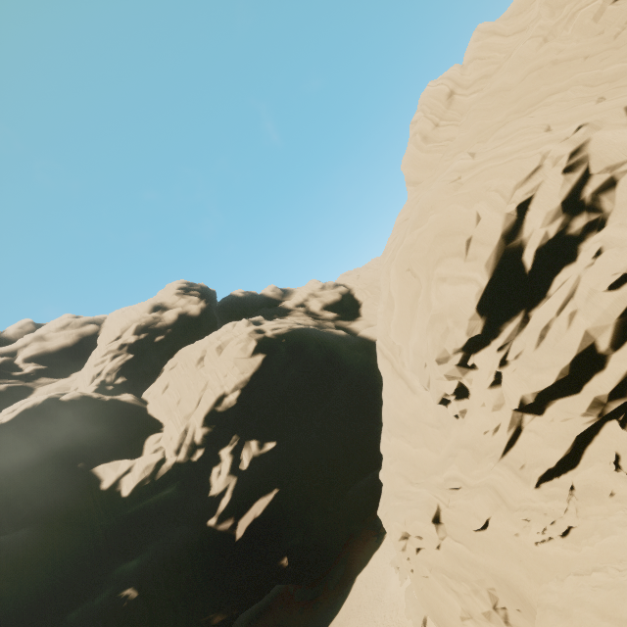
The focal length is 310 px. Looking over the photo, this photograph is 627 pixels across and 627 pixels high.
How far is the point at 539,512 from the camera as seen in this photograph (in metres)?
14.7

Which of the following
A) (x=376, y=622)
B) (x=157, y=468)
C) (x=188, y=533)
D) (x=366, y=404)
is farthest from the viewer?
(x=366, y=404)

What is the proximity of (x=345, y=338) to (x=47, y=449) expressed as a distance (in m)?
54.9

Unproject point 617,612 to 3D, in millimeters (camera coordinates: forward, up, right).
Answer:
(9961, -9510, 9665)

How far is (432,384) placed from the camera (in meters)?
19.1

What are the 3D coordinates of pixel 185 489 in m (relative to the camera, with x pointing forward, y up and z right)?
(44.97, -25.22, -18.34)

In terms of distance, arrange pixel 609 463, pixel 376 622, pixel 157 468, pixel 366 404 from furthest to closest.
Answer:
pixel 366 404
pixel 157 468
pixel 376 622
pixel 609 463

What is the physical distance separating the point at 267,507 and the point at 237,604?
33.9 ft

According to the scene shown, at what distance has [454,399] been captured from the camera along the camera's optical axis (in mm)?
18969

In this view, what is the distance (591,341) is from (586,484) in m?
6.31

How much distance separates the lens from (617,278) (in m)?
13.2

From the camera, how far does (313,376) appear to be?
57.3m

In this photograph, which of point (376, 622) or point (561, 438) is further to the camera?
point (376, 622)

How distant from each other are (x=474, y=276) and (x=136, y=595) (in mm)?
44290

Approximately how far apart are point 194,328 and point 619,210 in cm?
7144

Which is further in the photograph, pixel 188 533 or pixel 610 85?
pixel 188 533

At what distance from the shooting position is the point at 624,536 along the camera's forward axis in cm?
1150

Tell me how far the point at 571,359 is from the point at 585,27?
2063cm

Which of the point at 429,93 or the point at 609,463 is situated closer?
the point at 609,463

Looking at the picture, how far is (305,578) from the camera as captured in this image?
41.2 meters

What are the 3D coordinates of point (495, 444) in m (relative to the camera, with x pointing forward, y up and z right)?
(16.91, -7.05, 9.80)

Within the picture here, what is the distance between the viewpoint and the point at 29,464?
47094mm

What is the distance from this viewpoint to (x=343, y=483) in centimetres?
4591
